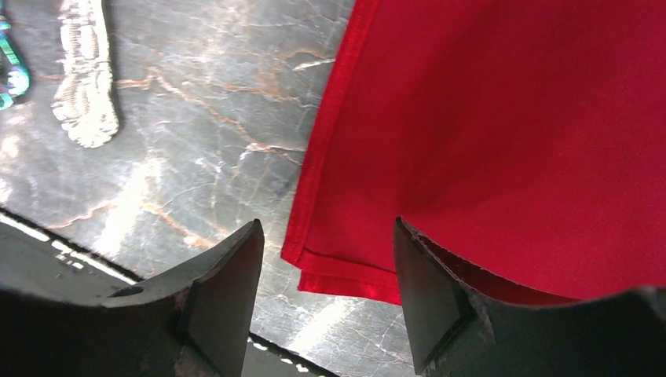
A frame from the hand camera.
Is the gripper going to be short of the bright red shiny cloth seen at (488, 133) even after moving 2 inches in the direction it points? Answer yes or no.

no

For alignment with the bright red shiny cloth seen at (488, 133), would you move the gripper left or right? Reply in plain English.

Looks like right.

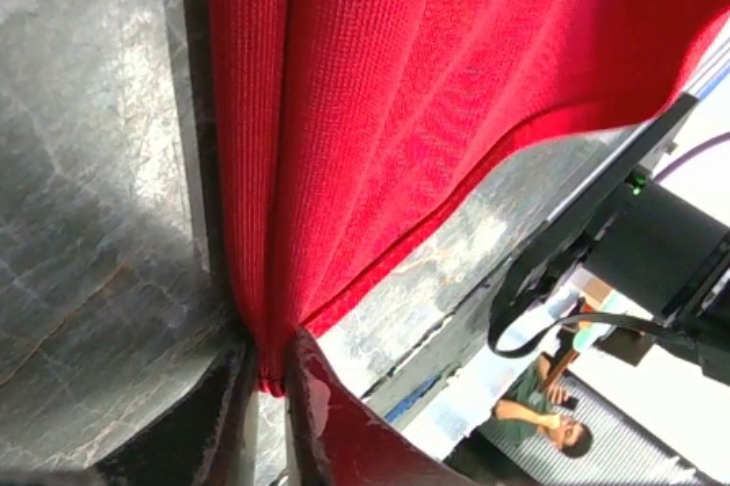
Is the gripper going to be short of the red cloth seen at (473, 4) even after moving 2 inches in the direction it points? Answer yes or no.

no

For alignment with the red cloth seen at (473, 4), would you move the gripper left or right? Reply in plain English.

Looks like right.

